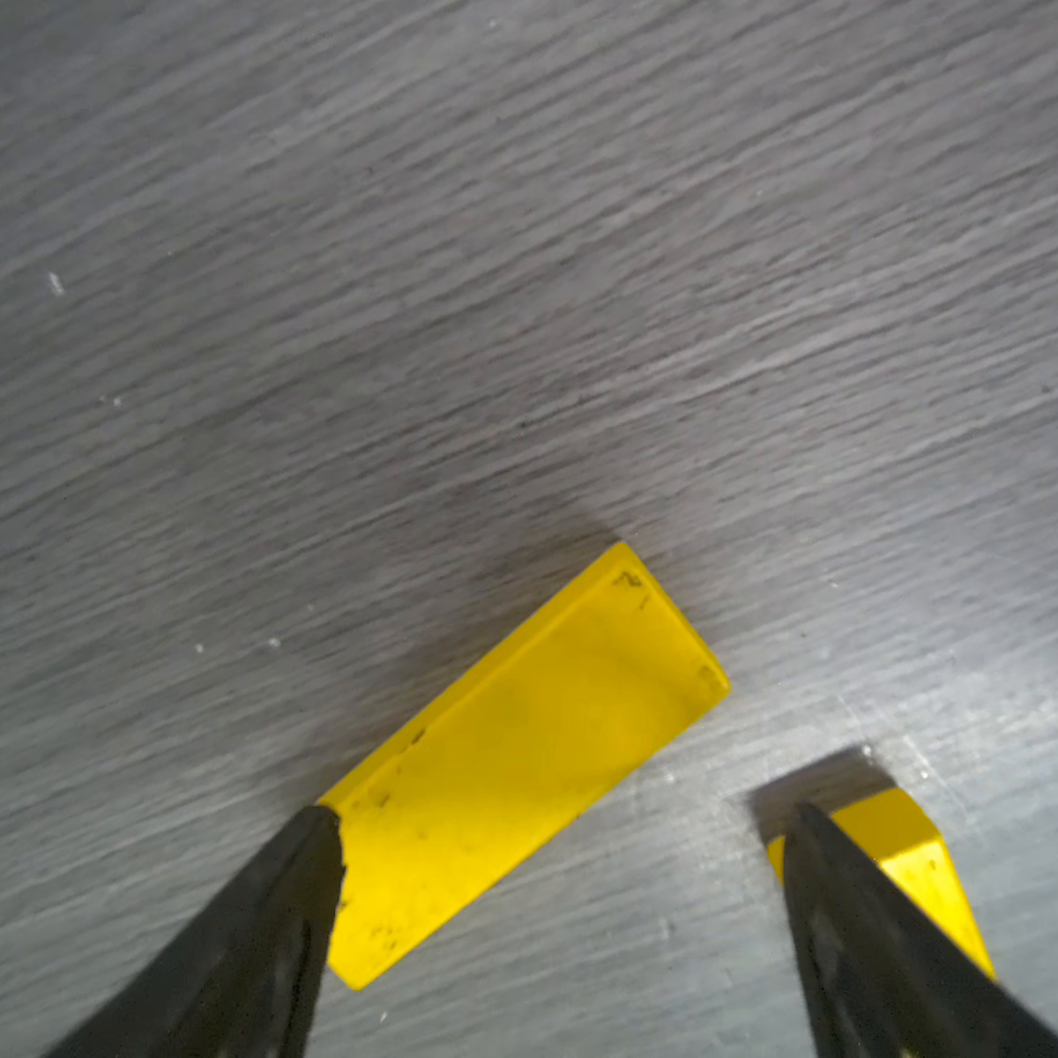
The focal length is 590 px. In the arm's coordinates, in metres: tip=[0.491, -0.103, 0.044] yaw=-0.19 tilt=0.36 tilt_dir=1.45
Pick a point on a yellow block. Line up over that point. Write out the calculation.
Yellow block: at (510, 769)
Where the gripper would land: (547, 809)
Gap right in the picture ≈ -0.006 m
Gap up in the picture ≈ 0.007 m
Picture right, in the arm's axes = (cos(yaw), sin(yaw)) = (cos(-0.19), sin(-0.19)) = (0.982, -0.189)
Picture up, in the arm's axes = (-sin(yaw), cos(yaw)) = (0.189, 0.982)
Move = gap right · picture right + gap up · picture up = -0.006 · (0.982, -0.189) + 0.007 · (0.189, 0.982) = (-0.005, 0.008) m
Target = tip + move = (0.491, -0.103) + (-0.005, 0.008) = (0.486, -0.095) m
Length of the move = √((-0.005)² + 0.008²) = 0.009 m
Lined up to begin with (within 0.02 m)? 0.009 < 0.02, so yes
